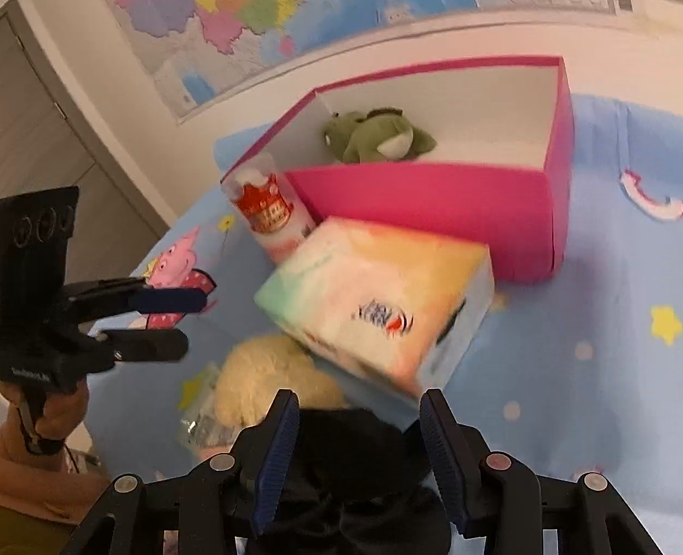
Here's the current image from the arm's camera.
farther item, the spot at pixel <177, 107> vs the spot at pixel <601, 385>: the spot at pixel <177, 107>
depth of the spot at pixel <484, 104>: 27.3 centimetres
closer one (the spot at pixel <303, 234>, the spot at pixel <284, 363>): the spot at pixel <284, 363>
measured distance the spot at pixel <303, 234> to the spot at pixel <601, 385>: 21.8 centimetres
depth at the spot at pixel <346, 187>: 21.5 centimetres
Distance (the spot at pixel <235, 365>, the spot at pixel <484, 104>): 30.9 centimetres
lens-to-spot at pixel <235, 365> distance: 19.8 centimetres
